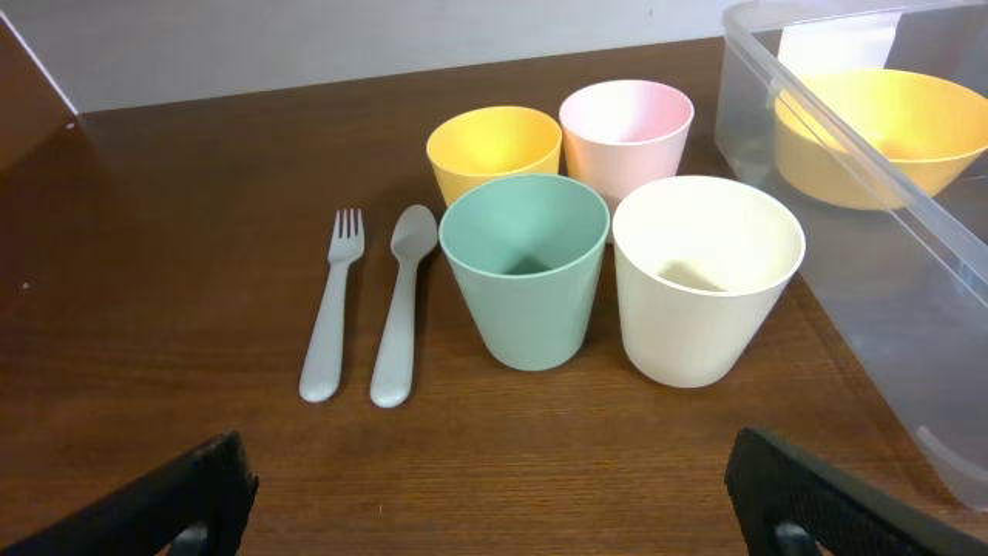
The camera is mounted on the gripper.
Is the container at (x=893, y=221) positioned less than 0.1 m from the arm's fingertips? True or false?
False
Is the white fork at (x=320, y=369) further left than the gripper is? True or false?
True
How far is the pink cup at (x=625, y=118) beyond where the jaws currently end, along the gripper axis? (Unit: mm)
264 mm
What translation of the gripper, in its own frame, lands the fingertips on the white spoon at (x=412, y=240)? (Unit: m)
0.058 m to the left; 0.058 m down; 0.258 m forward
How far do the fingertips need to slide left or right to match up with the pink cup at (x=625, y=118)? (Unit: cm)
8.4 cm to the right
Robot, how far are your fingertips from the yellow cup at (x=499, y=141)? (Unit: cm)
25.5 cm
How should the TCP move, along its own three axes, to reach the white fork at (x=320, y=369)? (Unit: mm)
99 mm to the left; 99 mm down; 162 mm forward
